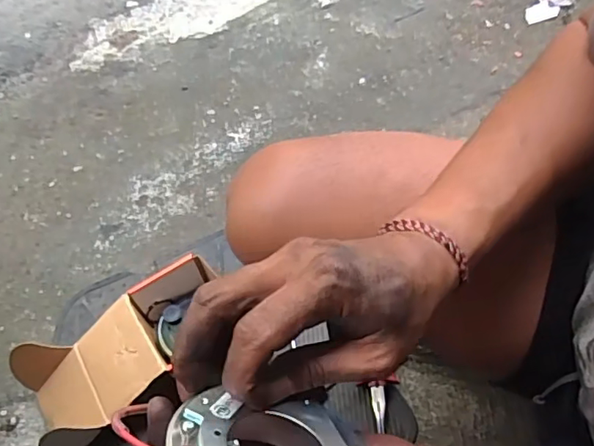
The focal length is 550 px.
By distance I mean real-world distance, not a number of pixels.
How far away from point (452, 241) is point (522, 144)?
9.3cm

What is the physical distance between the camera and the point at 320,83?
112.2cm

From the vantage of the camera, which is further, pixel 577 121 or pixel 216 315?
pixel 577 121

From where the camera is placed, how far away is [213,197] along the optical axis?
0.973 metres

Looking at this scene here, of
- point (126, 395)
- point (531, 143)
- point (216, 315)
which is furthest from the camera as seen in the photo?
point (126, 395)

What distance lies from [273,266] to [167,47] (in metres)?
1.052

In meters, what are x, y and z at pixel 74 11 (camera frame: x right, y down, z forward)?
(-0.512, -0.477, 1.307)

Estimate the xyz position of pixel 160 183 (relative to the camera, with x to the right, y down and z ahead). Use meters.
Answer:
(-0.250, -0.069, 1.007)

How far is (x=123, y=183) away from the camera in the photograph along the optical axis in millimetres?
1009

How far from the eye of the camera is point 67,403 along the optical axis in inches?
28.14

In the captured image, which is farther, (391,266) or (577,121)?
(577,121)

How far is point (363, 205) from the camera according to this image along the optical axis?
404 millimetres

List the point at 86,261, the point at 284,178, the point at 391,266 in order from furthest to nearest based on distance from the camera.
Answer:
the point at 86,261 > the point at 284,178 > the point at 391,266

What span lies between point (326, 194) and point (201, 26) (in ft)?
3.133

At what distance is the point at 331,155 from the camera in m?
0.418

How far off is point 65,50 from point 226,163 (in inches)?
20.36

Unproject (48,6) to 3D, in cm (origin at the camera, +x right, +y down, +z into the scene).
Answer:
(-58.3, -49.9, 133.3)

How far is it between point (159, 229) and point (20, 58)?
59.1cm

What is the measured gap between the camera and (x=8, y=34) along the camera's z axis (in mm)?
1283

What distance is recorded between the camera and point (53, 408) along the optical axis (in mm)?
736

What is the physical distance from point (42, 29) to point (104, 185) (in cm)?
51.1

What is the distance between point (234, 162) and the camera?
102.4 centimetres

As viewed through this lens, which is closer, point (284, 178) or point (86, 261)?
point (284, 178)
